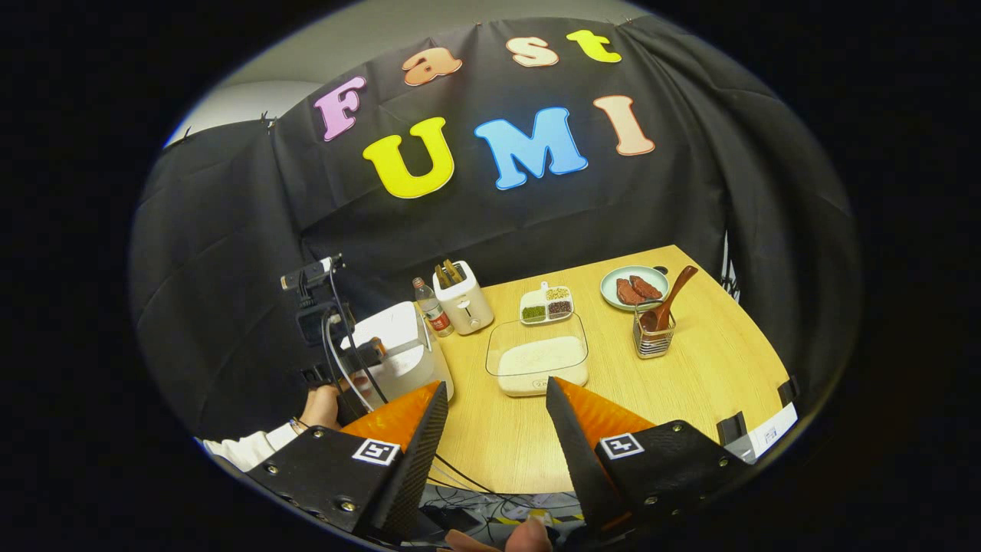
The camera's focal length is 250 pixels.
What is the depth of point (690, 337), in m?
0.415
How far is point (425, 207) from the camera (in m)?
0.865
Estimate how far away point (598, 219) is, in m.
0.856
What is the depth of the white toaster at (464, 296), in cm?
72.6
